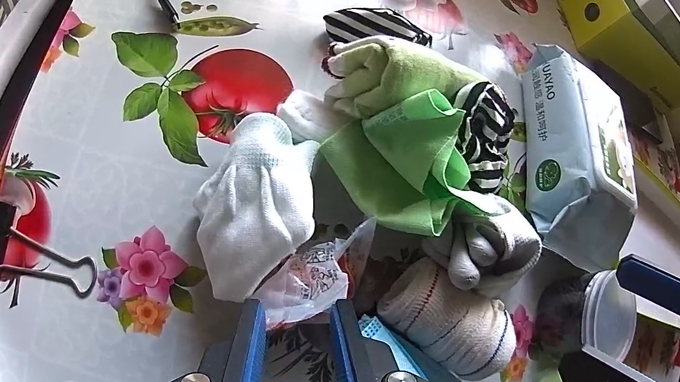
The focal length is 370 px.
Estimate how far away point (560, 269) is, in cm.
23.6
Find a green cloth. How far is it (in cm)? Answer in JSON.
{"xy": [398, 162], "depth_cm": 17.3}
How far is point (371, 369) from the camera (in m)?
0.084
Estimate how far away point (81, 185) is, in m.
0.187
